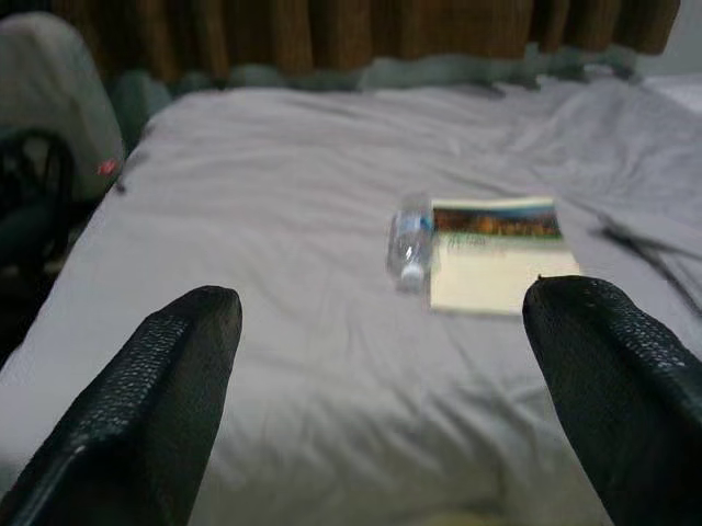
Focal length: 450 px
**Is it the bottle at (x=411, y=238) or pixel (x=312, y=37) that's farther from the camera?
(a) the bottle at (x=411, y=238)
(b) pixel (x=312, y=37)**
b

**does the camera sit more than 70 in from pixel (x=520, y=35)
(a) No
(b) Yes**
a

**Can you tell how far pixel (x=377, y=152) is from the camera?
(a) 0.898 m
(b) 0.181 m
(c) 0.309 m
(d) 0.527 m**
a

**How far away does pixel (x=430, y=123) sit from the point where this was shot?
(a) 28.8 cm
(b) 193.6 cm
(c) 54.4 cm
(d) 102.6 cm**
d

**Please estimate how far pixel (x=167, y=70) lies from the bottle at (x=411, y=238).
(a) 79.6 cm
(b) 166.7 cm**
a

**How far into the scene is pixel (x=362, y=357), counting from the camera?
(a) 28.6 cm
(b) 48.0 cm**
b

